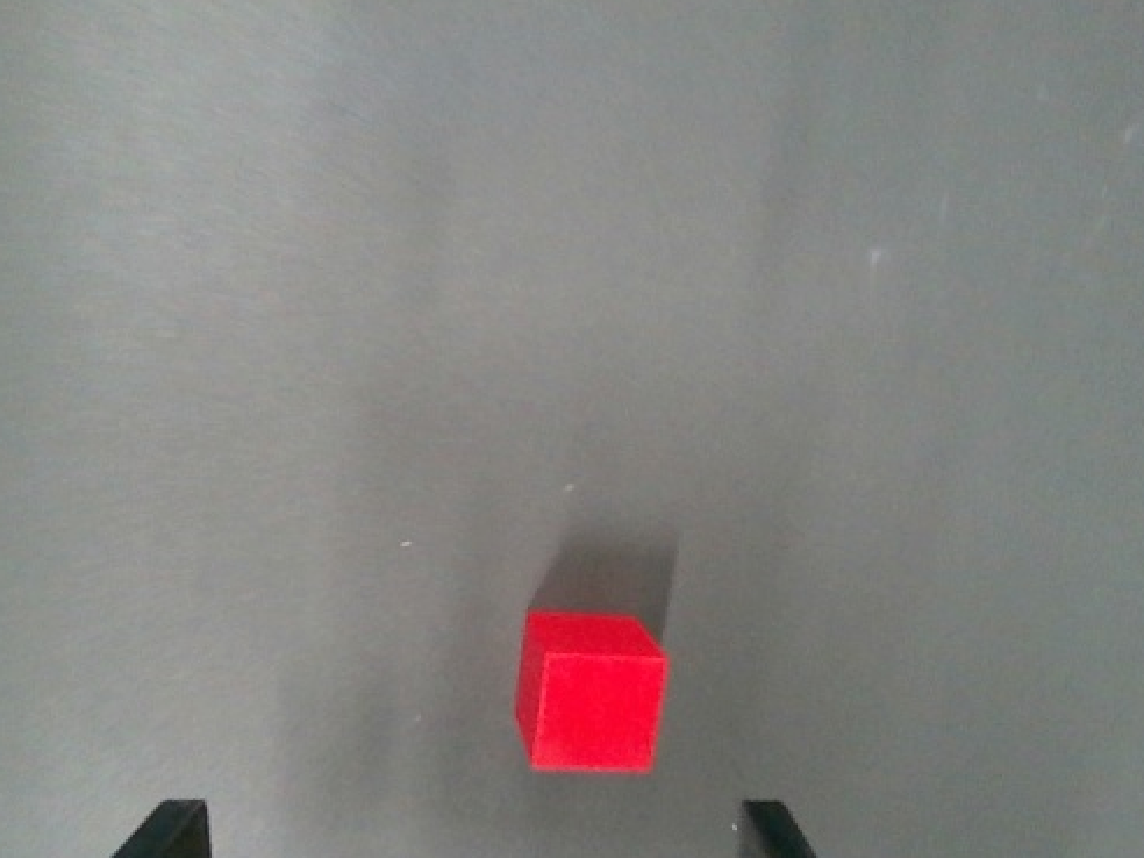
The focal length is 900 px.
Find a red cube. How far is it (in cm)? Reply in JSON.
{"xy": [589, 698], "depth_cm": 23.8}
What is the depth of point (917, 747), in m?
0.30
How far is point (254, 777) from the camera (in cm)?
27.2
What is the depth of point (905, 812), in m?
0.31
